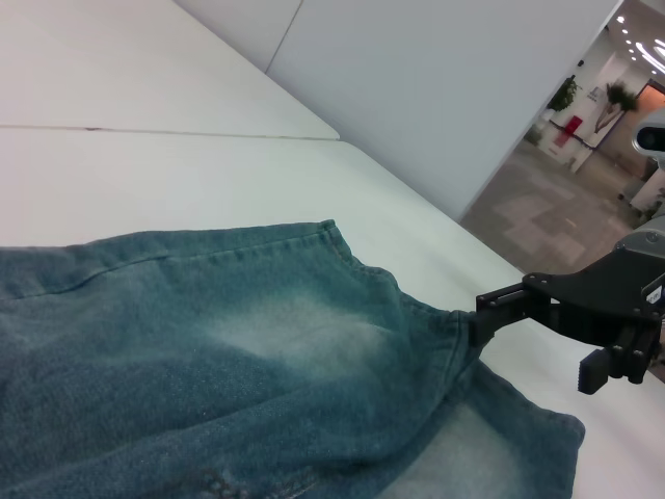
Operator: ok so the white wall seen at (436, 83) and the leg hem seen at (457, 322), which one is further away from the camera in this shot
Robot: The white wall.
Operator: Of the spot at pixel (44, 180) and the spot at pixel (110, 137), which sits deeper in the scene?
Robot: The spot at pixel (110, 137).
Operator: Estimate depth: the spot at pixel (577, 45). A rough figure will do. Write numbers in words.
Robot: Eighty centimetres.
